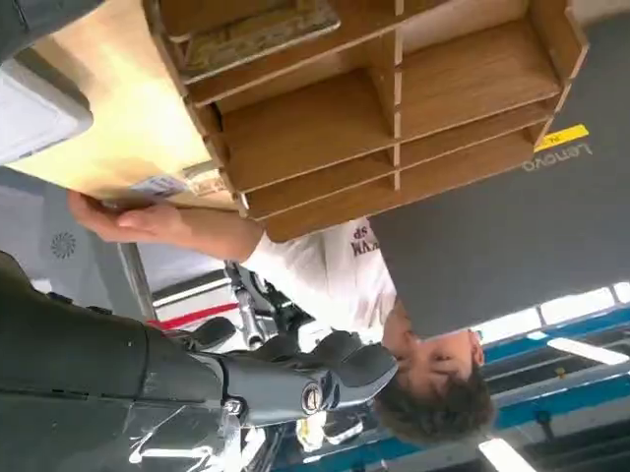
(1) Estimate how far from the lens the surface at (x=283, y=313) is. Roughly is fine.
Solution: 228 cm.
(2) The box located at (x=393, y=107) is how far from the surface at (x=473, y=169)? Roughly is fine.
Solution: 10 cm.
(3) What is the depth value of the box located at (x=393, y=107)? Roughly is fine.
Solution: 25 cm.
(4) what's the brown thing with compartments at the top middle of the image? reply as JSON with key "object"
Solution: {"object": "wooden shelf unit"}
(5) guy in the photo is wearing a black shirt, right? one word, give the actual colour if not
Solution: White
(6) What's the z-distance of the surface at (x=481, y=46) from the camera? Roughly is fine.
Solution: 28 cm.
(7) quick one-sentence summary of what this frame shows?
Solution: An upside-down view of a dark robotic hand near a wooden compartment shelf on a table, with a dark Lenovo-branded panel and a person in a white shirt behind it.
